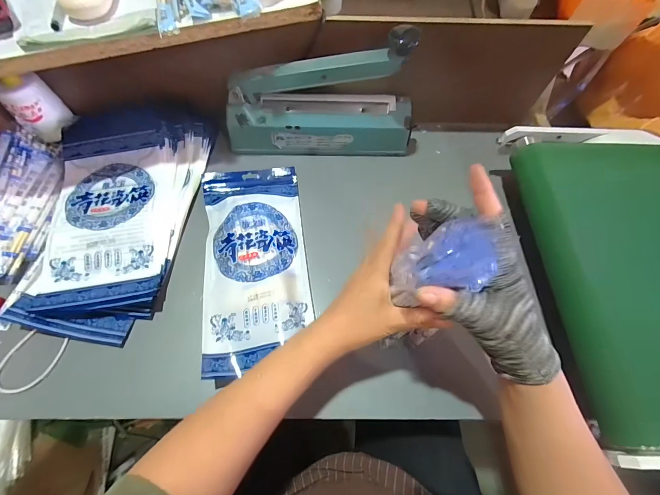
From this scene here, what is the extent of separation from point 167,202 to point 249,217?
0.14m

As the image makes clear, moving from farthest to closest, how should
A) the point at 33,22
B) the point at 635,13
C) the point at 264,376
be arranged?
1. the point at 635,13
2. the point at 33,22
3. the point at 264,376

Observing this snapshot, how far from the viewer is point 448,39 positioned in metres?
0.57

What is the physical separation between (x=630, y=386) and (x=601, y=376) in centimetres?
4.4

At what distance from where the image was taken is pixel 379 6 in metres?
0.53

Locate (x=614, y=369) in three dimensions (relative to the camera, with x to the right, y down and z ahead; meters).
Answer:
(0.520, 0.224, 0.580)

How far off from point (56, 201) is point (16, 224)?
2.33 inches

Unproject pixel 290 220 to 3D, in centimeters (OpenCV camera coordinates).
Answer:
(-6.1, -4.1, 48.0)

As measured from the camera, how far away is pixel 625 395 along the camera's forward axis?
22.32 inches

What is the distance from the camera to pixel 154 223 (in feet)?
1.53

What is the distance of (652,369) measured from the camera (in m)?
0.53

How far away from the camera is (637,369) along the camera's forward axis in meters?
0.55

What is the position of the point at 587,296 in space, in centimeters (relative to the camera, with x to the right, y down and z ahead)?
(51.0, 9.7, 62.7)

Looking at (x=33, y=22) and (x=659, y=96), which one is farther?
(x=659, y=96)

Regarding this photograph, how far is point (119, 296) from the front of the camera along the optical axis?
41.4 centimetres

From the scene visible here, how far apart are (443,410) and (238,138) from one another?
0.50m

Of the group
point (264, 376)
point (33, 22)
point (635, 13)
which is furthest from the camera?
point (635, 13)

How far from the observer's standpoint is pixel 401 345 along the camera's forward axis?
41.3 centimetres

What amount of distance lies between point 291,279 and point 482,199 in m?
0.26

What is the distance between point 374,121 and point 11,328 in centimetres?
59.0

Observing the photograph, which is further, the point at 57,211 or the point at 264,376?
the point at 57,211

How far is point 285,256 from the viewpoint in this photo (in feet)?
1.45

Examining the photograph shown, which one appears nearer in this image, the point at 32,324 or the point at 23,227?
the point at 32,324
